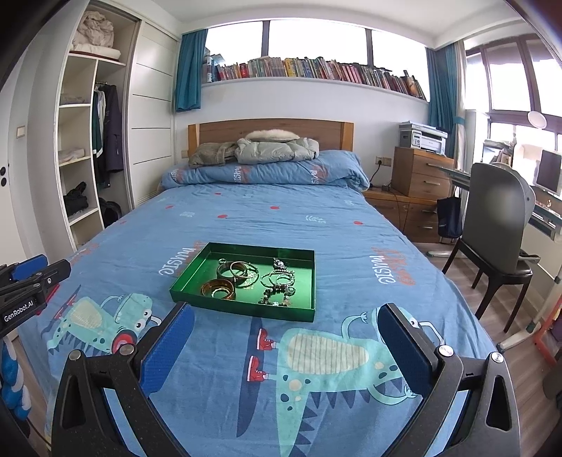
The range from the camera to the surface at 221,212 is 3.1 ft.
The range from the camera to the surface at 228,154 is 4.9 ft.
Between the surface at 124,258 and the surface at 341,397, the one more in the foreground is the surface at 341,397.
